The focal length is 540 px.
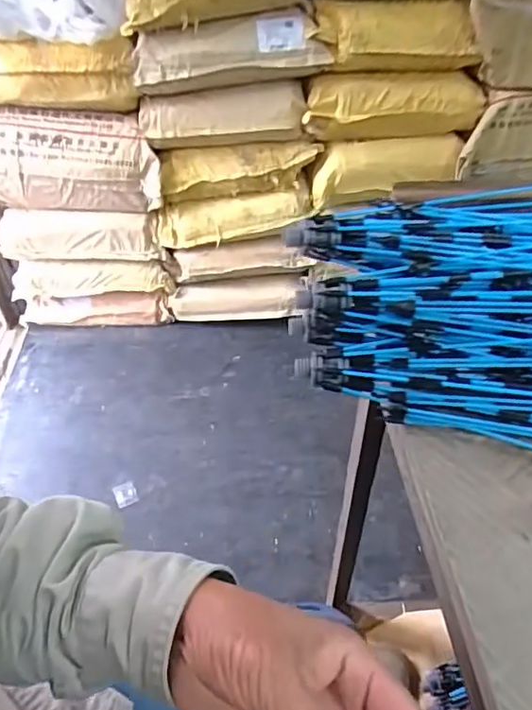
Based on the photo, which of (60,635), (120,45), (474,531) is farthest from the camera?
(120,45)

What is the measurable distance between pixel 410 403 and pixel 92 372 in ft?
4.042

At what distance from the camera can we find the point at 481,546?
0.997 feet

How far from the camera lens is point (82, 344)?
150.2 cm

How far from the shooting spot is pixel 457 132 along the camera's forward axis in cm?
130.9

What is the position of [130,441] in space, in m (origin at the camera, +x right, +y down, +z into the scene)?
(-0.324, 0.207, 1.290)

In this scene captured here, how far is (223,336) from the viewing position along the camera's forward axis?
4.955 feet

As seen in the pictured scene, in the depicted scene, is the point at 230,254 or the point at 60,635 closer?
the point at 60,635

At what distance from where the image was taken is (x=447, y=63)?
3.958ft

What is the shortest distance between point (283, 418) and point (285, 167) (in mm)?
619

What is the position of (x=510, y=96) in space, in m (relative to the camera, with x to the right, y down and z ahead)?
(0.562, -0.593, 1.224)

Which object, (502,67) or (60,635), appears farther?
(502,67)

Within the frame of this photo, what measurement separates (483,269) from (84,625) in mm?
317

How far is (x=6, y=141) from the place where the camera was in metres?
1.205

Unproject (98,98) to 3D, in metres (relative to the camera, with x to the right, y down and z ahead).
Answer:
(-0.374, -0.574, 1.208)

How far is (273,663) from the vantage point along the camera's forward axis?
0.667 feet

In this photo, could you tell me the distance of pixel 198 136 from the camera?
1256mm

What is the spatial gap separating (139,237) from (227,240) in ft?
0.749

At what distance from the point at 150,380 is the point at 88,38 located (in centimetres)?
79.3

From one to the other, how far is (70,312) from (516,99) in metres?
1.254

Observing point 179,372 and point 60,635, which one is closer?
point 60,635

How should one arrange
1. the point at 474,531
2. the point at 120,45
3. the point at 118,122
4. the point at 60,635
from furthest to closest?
the point at 118,122 > the point at 120,45 > the point at 474,531 > the point at 60,635

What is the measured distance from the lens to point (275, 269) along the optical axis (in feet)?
4.857
